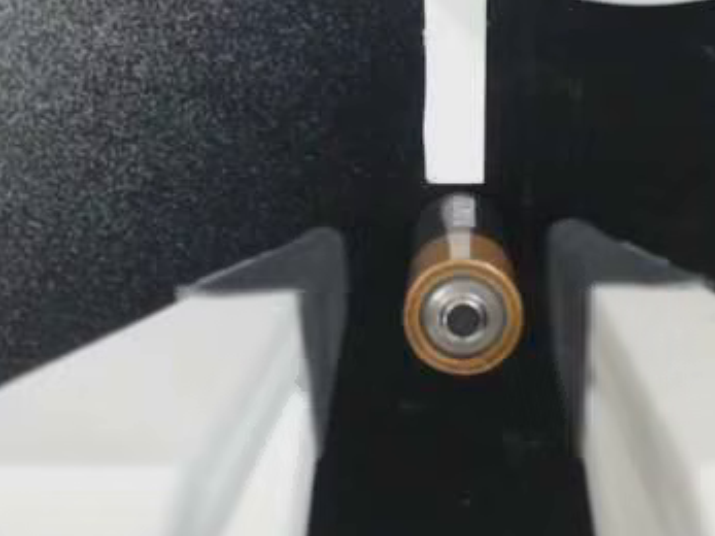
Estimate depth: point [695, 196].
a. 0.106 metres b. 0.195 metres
b
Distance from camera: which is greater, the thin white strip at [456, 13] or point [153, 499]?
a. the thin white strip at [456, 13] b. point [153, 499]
a
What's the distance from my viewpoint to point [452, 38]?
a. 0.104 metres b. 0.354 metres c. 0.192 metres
c
